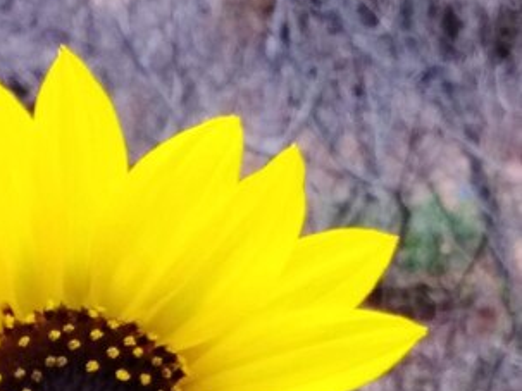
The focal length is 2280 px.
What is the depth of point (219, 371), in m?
0.275
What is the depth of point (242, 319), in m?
0.268
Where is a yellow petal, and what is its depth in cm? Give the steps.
Pixel: (73, 173)
Opposite edges: (66, 300), (78, 57)
Span in pixels = sqrt((78 - 66)**2 + (300 - 57)**2) = 243 px
True span ~ 2.7 cm
Depth = focal length * true span / span in pixels = 2280 * 2.7 / 243 = 25.3 cm
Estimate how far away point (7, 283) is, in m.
0.269
